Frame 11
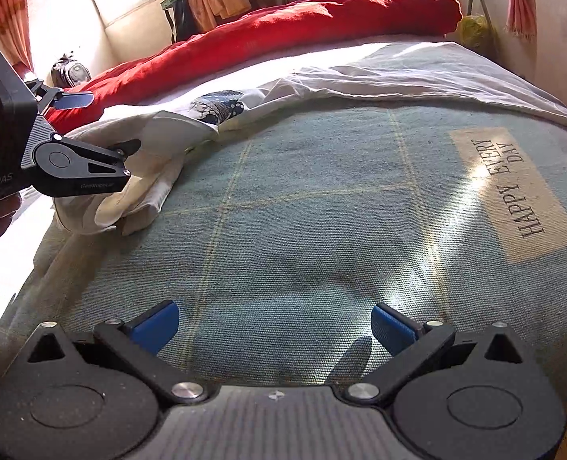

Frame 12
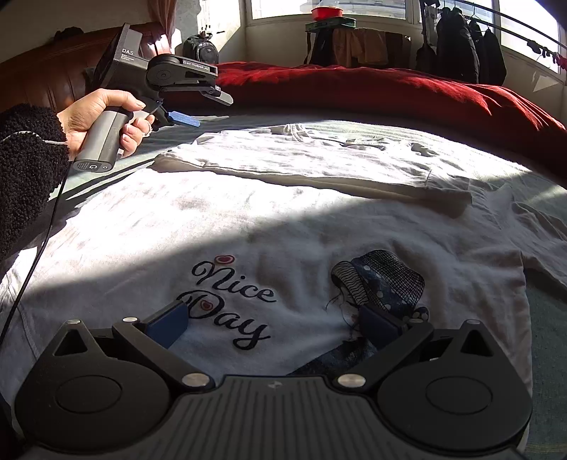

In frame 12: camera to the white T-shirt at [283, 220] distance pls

8.5 in

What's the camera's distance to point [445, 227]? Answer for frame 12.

7.6 in

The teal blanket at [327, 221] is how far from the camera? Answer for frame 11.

8.5 in

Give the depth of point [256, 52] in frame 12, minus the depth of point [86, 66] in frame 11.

12.7 in

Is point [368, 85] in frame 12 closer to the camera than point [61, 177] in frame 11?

no

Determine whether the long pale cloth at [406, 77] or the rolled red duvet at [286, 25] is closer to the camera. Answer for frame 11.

the long pale cloth

